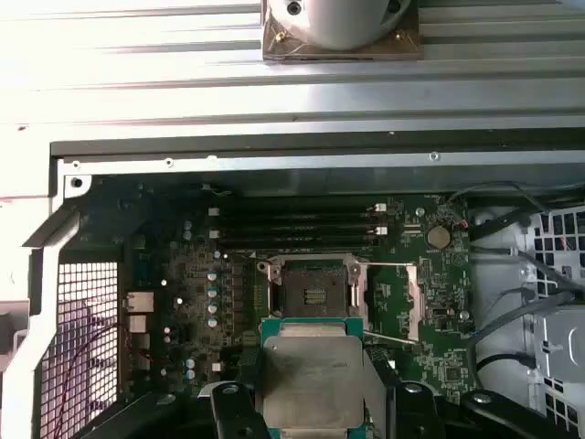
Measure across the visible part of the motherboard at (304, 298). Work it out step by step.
Actual span ≈ 28.1 cm
Endpoints: (154, 298), (470, 298)
Span in the image = 470 - 154 = 316 px
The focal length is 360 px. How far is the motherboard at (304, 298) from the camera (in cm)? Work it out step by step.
Depth = focal length · actual span / span in the image = 360 · 28.1 / 316 = 32.0 cm
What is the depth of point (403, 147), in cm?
18.7
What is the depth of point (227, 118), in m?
0.37
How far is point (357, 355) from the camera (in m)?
0.15
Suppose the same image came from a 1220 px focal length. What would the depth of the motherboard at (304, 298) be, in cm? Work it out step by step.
Depth = focal length · actual span / span in the image = 1220 · 28.1 / 316 = 108.5 cm
